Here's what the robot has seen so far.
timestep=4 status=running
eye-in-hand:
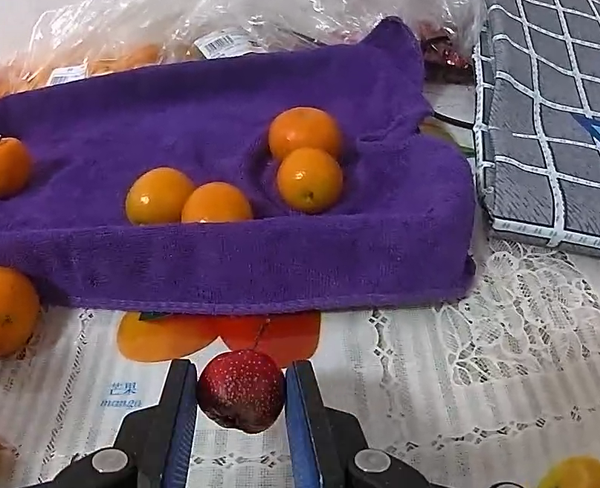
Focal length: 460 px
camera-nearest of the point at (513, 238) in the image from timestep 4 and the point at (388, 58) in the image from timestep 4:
point at (513, 238) in the image from timestep 4
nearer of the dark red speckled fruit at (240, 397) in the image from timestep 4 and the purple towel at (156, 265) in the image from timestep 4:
dark red speckled fruit
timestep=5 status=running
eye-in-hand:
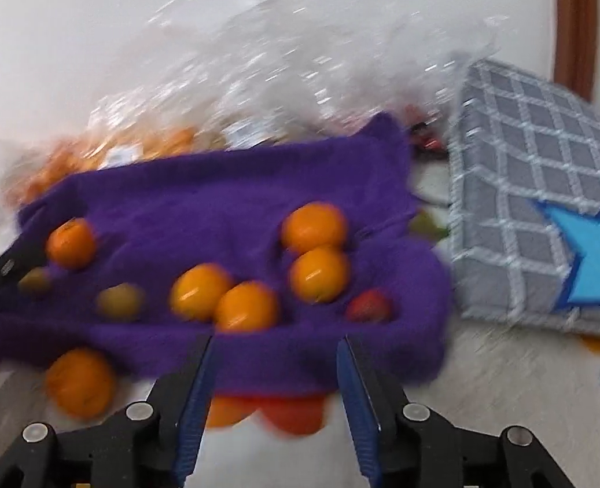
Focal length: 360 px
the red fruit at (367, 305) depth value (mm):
189
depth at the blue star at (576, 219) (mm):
219
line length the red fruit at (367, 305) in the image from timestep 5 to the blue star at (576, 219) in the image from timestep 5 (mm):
194
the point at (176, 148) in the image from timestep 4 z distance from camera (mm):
280
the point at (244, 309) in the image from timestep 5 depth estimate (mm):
184
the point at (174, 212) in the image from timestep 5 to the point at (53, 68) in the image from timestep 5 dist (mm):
352
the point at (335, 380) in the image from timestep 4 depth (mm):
157
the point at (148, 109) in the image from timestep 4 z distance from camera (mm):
335
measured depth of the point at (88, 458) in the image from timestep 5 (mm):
57
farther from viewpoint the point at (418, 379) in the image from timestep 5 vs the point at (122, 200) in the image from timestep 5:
point at (122, 200) in the image from timestep 5
